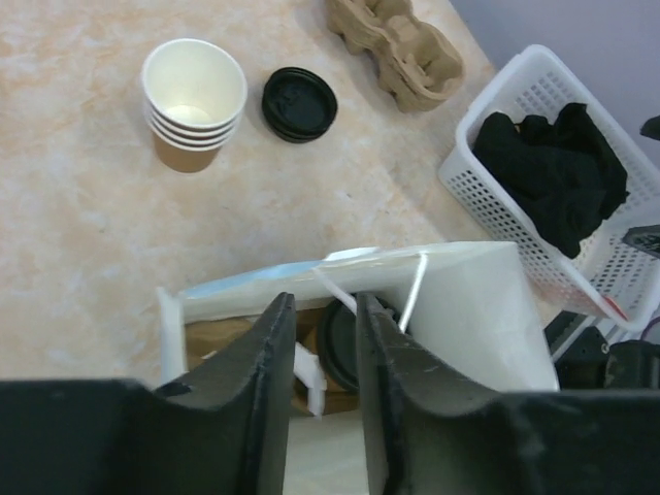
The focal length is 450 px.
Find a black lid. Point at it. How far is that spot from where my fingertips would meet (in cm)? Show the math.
Where the fingertips would meet: pixel (324, 305), depth ≈ 14.9 cm
Black lid: pixel (300, 105), depth ≈ 54.8 cm
Forward = object depth - fingertip depth = 54.8 - 14.9 = 39.9 cm
Right of the fingertips ≈ -3.0 cm
Down from the fingertips ≈ -19.4 cm
Straight-line distance = √(forward² + right² + down²) = √(39.9² + (-3.0)² + (-19.4)²) = 44.5 cm
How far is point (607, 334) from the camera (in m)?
0.66
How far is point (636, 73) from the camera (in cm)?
65.2
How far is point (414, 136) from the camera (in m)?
0.63
